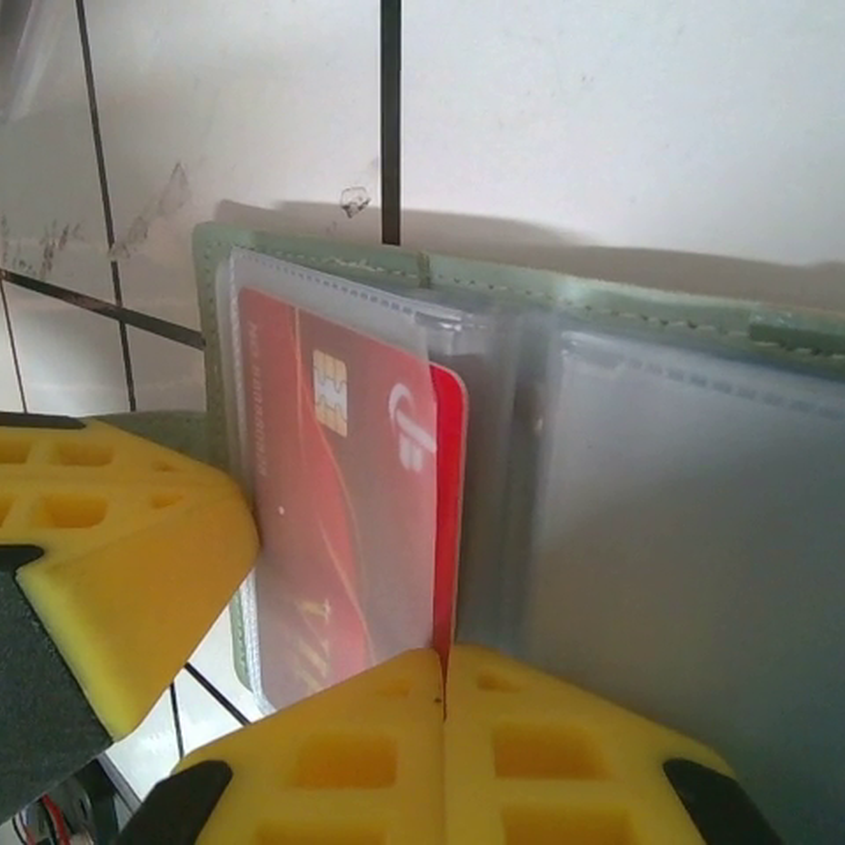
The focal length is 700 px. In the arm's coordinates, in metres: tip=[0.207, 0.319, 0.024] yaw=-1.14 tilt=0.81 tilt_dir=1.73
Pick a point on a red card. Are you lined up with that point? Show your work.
Red card: at (352, 421)
Where the gripper would land if lowered vertically: (483, 662)
Gap right in the picture: about -0.019 m
Gap up in the picture: about 0.033 m
Picture right, in the arm's axes = (cos(yaw), sin(yaw)) = (cos(-1.14), sin(-1.14)) = (0.418, -0.909)
Picture up, in the arm's axes = (-sin(yaw), cos(yaw)) = (0.909, 0.418)
Move = gap right * picture right + gap up * picture up = -0.019 * (0.418, -0.909) + 0.033 * (0.909, 0.418) = (0.022, 0.031) m
Goal = tip + move = (0.207, 0.319) + (0.022, 0.031) = (0.229, 0.350) m
Distance to move = sqrt(0.022^2 + 0.031^2) = 0.038 m
Lined up (within 0.02 m)? 0.038 >= 0.02, so no
